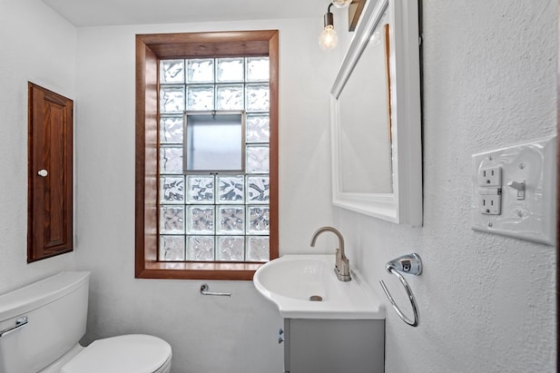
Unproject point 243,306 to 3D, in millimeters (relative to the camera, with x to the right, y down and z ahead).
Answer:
(-217, 712, 1462)

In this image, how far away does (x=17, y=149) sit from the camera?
1.19 metres

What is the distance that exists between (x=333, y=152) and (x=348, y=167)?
276mm

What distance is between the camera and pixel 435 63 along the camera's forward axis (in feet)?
1.64

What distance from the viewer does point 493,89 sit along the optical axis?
14.3 inches

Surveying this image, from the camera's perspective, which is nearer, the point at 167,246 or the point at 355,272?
the point at 355,272

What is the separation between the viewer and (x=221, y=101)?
167 centimetres

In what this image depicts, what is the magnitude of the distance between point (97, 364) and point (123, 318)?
1.14 feet

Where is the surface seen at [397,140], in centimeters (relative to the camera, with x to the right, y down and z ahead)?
(26, -10, 55)

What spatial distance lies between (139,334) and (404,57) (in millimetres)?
1834

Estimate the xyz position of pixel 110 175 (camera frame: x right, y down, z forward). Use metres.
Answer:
(-1.06, -0.07, 1.52)

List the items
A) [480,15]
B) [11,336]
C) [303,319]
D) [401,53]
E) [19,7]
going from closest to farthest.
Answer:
1. [480,15]
2. [401,53]
3. [303,319]
4. [11,336]
5. [19,7]

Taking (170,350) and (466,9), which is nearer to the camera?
(466,9)

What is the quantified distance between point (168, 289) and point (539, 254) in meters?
1.64

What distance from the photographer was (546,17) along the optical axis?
282 millimetres

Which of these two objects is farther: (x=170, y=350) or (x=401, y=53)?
(x=170, y=350)

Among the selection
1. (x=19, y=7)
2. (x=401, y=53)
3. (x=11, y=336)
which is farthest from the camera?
(x=19, y=7)

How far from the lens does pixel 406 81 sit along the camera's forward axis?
55cm

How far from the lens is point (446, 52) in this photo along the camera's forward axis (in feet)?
1.53

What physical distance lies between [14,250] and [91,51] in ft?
4.04

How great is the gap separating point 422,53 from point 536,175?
0.38m

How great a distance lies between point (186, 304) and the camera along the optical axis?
1481 mm

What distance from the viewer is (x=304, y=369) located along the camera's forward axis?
2.62 feet
